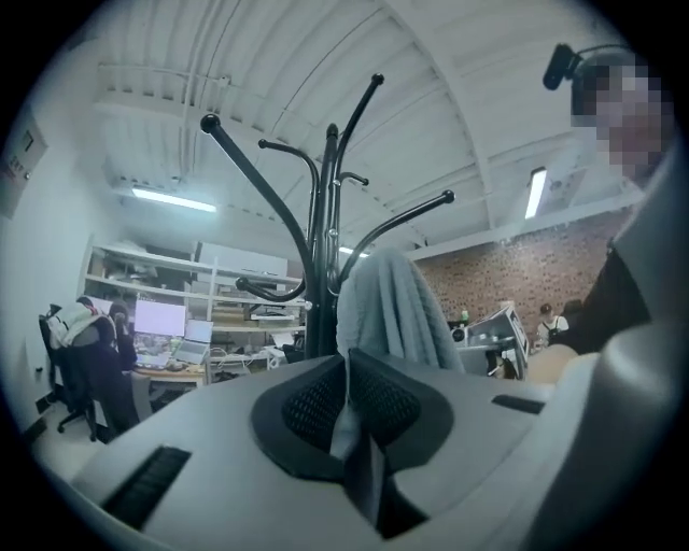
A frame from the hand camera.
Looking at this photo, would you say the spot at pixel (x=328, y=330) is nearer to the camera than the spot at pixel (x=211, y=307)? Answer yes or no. yes
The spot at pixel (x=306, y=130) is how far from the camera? 1.17 m from the camera.
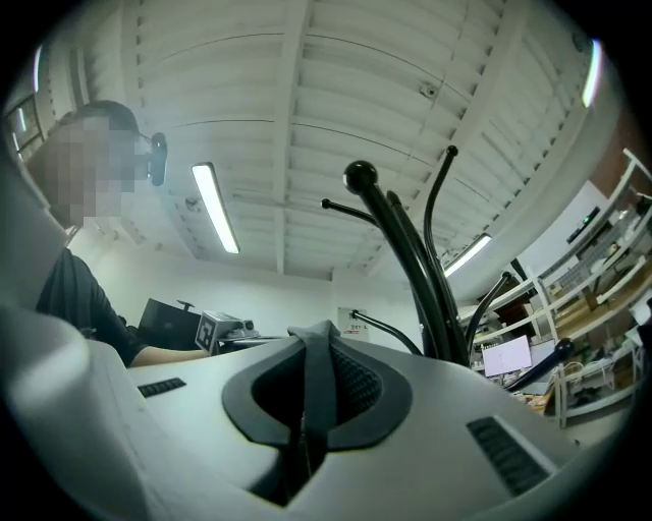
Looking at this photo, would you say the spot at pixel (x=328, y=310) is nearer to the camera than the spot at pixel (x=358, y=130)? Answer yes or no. no
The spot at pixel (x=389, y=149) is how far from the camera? 1.13 m from the camera.
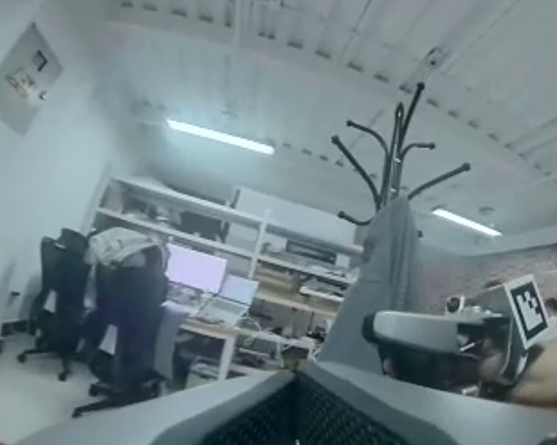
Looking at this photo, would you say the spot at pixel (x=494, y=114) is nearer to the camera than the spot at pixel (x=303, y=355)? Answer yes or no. yes
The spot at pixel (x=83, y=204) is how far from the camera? 2.48 m from the camera.
